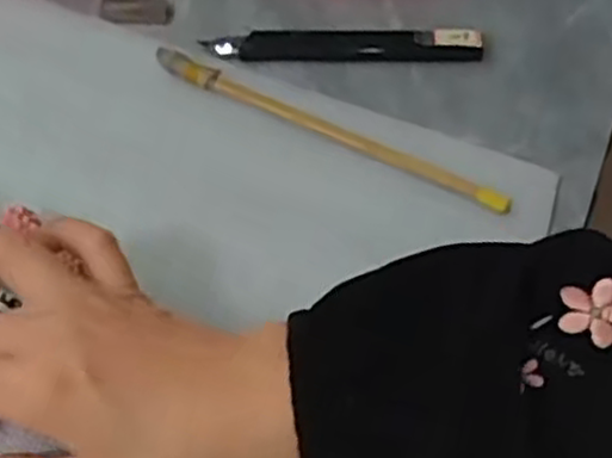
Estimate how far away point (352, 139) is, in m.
0.388
